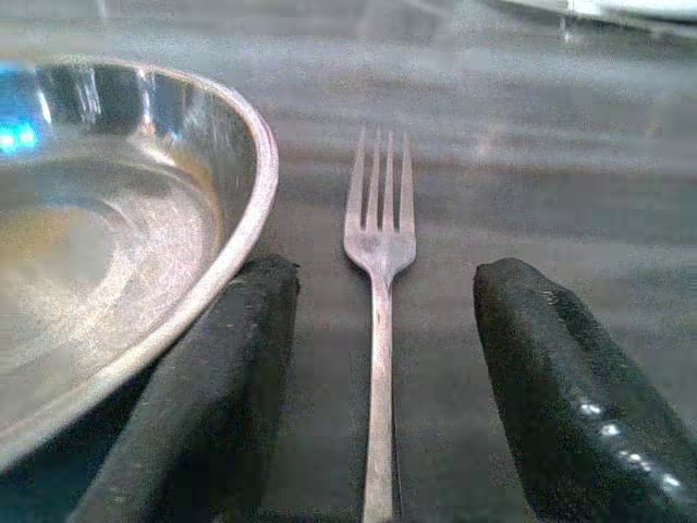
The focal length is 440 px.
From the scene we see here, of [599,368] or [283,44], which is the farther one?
[283,44]

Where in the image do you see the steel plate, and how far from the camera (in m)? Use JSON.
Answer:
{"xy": [121, 250], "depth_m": 0.129}

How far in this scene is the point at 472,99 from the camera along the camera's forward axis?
21.7cm

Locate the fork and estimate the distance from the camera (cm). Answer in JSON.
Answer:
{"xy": [377, 328], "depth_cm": 11.1}

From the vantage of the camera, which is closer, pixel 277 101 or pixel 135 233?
pixel 135 233

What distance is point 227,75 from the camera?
0.221m

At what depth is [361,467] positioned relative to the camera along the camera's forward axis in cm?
8.9

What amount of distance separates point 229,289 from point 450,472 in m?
0.057

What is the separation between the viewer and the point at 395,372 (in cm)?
10.5

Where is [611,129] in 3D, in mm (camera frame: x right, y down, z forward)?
(122, -58, 203)

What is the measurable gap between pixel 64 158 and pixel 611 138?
0.725ft

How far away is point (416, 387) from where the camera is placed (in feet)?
0.335

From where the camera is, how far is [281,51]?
247mm

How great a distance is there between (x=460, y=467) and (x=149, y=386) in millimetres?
62

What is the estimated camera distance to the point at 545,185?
0.167 meters

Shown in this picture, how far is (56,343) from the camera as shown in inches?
4.33

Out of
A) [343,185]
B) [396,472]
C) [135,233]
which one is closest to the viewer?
[396,472]

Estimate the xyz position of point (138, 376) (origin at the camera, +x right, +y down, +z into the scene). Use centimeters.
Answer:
(-3.0, 1.7, 6.3)

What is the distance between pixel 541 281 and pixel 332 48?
215 mm
